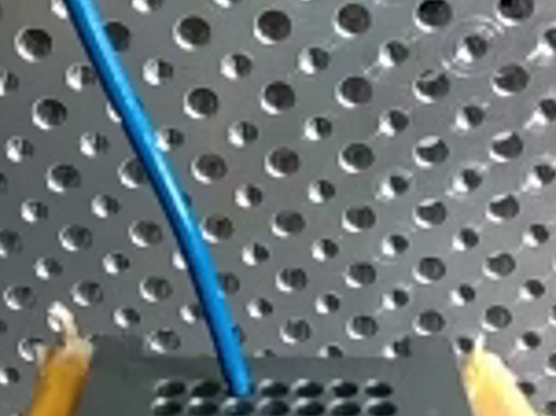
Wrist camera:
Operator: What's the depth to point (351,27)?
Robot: 28.2 cm.
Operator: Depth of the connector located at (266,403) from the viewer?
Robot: 11.1 cm.
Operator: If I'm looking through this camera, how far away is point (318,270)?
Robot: 32.2 cm.
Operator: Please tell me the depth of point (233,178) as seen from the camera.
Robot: 30.4 cm.
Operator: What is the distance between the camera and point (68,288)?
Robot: 32.4 cm.
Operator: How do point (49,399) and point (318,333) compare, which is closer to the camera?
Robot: Point (49,399).
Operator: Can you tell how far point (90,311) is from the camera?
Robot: 32.9 cm.
